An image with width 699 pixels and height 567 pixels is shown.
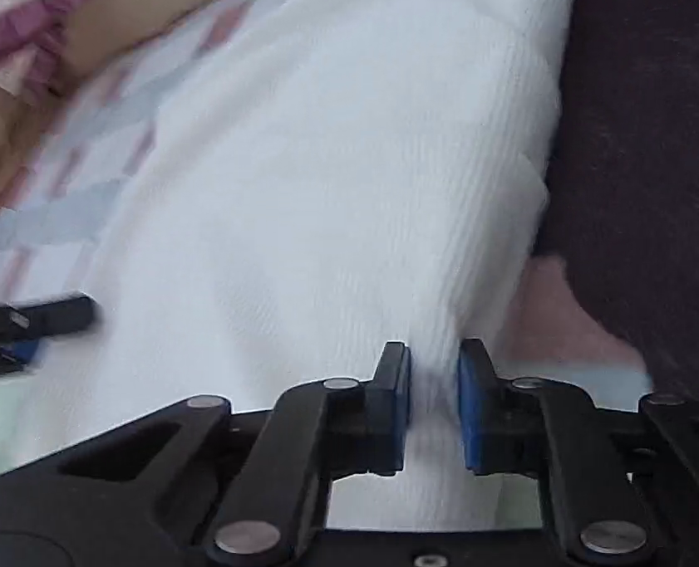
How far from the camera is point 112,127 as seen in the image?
63.8 cm

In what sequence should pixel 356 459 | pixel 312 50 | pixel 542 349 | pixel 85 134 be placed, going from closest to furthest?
pixel 356 459 → pixel 542 349 → pixel 312 50 → pixel 85 134

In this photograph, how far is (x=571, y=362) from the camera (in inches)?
7.03

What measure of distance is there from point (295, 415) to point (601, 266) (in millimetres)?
133

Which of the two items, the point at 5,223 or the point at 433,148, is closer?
the point at 433,148

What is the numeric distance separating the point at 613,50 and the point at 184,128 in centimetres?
21.1

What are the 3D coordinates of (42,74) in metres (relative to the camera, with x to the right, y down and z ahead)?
(-0.510, -0.322, 0.878)

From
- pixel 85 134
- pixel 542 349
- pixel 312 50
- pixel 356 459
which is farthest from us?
pixel 85 134

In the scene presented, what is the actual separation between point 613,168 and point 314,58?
14.0cm

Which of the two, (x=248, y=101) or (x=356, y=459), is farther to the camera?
(x=248, y=101)

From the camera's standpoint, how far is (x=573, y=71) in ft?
0.76

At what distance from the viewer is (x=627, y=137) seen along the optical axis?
200 mm

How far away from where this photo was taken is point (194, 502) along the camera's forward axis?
76mm

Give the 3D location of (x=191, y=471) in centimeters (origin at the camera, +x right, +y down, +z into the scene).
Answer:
(-2.1, 2.5, 7.7)

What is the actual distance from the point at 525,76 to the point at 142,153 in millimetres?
423

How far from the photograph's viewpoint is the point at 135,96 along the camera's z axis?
0.63 m

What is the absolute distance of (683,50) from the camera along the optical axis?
19.8 cm

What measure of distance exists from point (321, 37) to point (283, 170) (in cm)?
7.2

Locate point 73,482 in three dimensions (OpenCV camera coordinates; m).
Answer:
(-0.035, 0.026, 0.070)

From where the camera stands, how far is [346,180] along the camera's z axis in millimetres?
211

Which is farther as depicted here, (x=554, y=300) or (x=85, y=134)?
(x=85, y=134)

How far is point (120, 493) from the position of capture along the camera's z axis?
6.9 cm

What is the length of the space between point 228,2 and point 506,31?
0.48 meters
